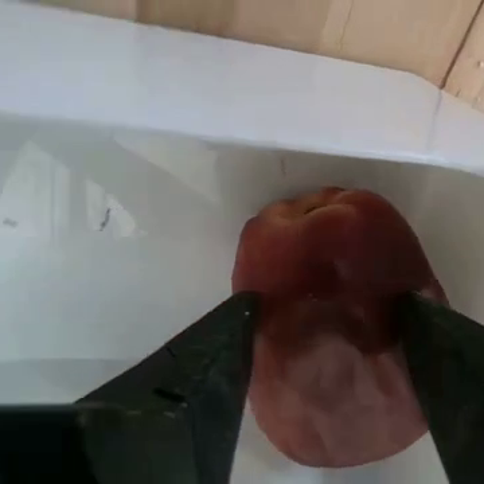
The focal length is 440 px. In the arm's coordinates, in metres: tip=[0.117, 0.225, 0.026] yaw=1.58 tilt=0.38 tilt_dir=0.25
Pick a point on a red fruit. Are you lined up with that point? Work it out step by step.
Red fruit: pixel (332, 323)
Spot straight below the gripper: (336, 315)
Offset right in the picture: about -0.002 m
Offset up in the picture: about 0.005 m
Picture right, in the arm's axes = (cos(yaw), sin(yaw)) = (cos(1.58), sin(1.58)) = (-0.009, 1.000)
Picture up, in the arm's axes = (-sin(yaw), cos(yaw)) = (-1.000, -0.009)
Move = offset right * picture right + offset up * picture up = -0.002 * (-0.009, 1.000) + 0.005 * (-1.000, -0.009) = (-0.005, -0.002) m
New position = tip + move = (0.117, 0.225) + (-0.005, -0.002) = (0.112, 0.223) m
Length of the move = sqrt((-0.005)^2 + (-0.002)^2) = 0.005 m
Lined up (within 0.02 m)? 0.005 < 0.02, so yes
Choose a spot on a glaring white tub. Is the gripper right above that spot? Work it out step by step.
Glaring white tub: pixel (71, 162)
Spot straight below the gripper: (336, 315)
Offset right in the picture: about -0.064 m
Offset up in the picture: about 0.029 m
Picture right, in the arm's axes = (cos(yaw), sin(yaw)) = (cos(1.58), sin(1.58)) = (-0.009, 1.000)
Picture up, in the arm's axes = (-sin(yaw), cos(yaw)) = (-1.000, -0.009)
Move = offset right * picture right + offset up * picture up = -0.064 * (-0.009, 1.000) + 0.029 * (-1.000, -0.009) = (-0.028, -0.064) m
New position = tip + move = (0.117, 0.225) + (-0.028, -0.064) = (0.089, 0.161) m
Length of the move = sqrt((-0.028)^2 + (-0.064)^2) = 0.070 m
Lined up (within 0.02 m)? 0.070 >= 0.02, so no
